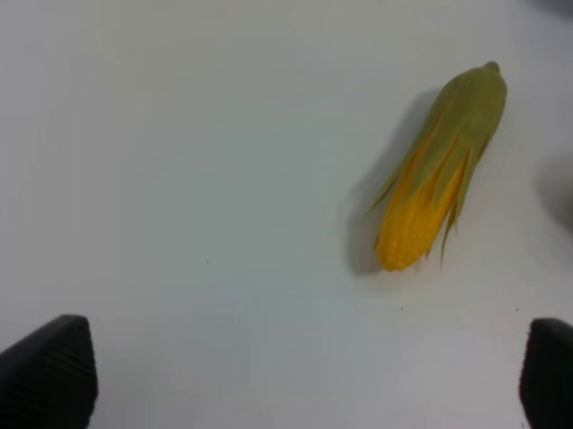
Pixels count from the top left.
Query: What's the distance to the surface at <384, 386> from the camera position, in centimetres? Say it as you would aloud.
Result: Thirty-two centimetres
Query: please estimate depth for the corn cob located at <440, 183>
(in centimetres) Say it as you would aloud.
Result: Twenty-eight centimetres
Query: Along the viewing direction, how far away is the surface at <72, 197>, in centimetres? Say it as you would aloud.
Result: Thirty-four centimetres
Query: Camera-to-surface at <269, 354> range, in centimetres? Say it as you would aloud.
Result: Thirty-two centimetres
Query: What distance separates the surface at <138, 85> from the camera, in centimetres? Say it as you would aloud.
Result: Thirty-seven centimetres
